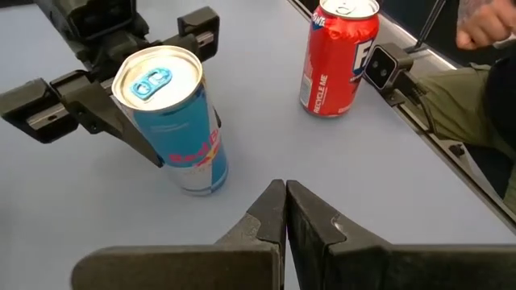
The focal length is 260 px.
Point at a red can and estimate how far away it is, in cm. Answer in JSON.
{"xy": [344, 24], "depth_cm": 23.3}
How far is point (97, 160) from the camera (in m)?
0.275
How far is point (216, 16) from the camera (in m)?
0.228
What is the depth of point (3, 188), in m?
0.253
